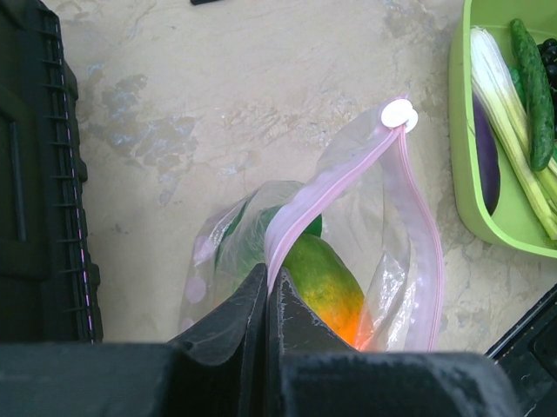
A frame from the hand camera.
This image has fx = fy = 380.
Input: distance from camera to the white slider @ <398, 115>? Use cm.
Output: 17.4 centimeters
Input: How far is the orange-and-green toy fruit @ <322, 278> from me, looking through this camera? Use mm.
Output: 225 millimeters
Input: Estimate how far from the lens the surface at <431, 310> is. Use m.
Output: 0.206 meters
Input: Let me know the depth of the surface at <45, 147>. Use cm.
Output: 31.8 centimeters
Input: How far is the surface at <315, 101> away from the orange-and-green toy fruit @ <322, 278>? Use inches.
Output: 12.6 inches
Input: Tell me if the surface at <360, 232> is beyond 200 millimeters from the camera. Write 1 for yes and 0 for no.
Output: 1
